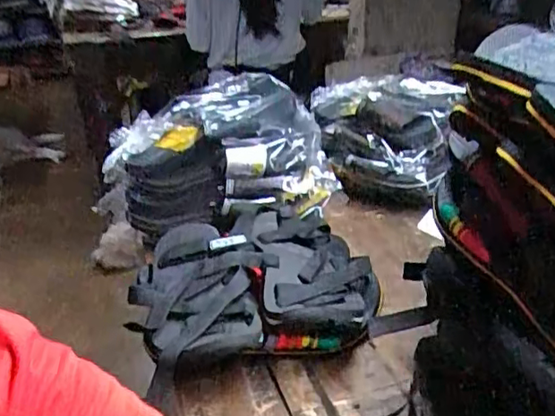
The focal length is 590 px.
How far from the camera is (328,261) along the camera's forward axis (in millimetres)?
646

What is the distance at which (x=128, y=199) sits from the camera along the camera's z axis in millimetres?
746

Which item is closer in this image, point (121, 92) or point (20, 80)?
point (121, 92)

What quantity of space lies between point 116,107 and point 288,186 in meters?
1.267

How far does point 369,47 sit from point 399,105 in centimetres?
102.2

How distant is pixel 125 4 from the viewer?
1508 millimetres

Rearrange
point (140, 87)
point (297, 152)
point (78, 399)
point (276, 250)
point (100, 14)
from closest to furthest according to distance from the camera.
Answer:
1. point (78, 399)
2. point (276, 250)
3. point (297, 152)
4. point (100, 14)
5. point (140, 87)

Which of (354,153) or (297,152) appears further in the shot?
(354,153)

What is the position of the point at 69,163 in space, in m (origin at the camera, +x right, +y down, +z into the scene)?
(-0.787, -0.169, 2.263)

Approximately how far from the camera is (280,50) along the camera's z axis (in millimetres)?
1546

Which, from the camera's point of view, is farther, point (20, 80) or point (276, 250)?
point (20, 80)

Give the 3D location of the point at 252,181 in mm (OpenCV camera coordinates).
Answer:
(-31, -34, 747)

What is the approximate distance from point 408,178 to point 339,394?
0.365 meters

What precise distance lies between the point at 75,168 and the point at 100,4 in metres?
0.850

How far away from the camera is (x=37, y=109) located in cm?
238.4

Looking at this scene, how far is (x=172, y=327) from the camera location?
0.565m

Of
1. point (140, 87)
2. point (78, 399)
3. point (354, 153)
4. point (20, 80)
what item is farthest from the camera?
point (20, 80)

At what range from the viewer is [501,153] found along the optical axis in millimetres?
401

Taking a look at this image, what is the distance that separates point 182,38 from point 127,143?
30.16 inches

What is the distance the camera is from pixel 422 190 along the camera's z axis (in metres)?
0.823

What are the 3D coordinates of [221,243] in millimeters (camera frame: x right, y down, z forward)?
(-63, 40, 667)

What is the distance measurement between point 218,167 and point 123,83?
1119mm

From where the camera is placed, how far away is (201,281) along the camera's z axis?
628mm
